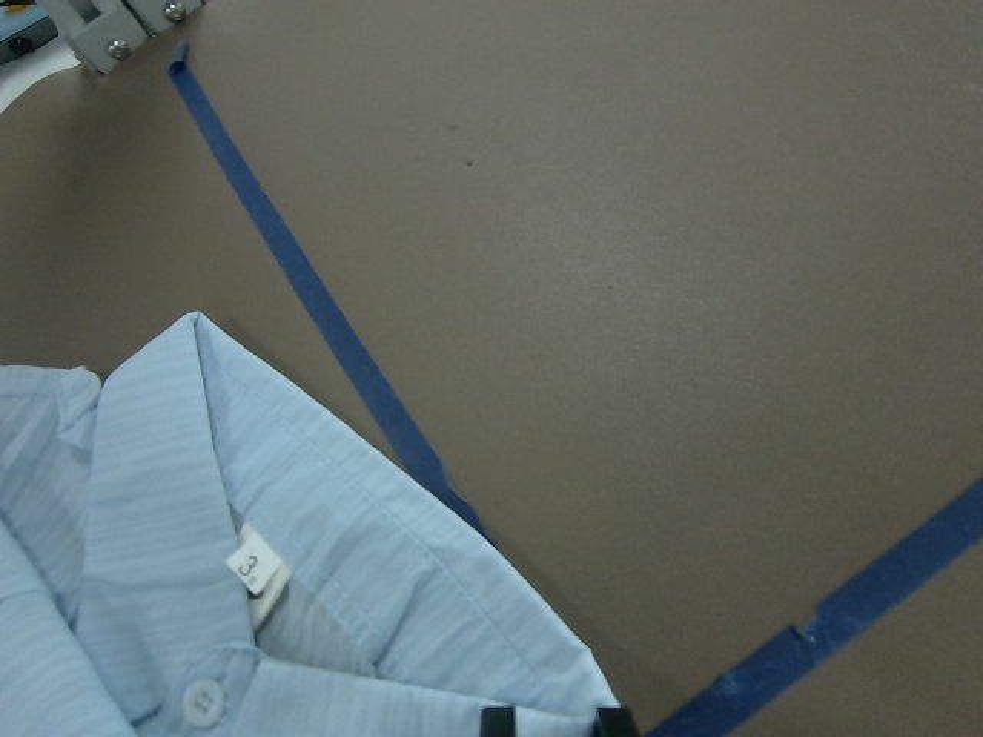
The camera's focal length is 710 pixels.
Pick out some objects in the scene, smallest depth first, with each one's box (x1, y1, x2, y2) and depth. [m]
blue tape: [647, 481, 983, 737], 0.163 m
blue tape: [169, 41, 487, 537], 0.216 m

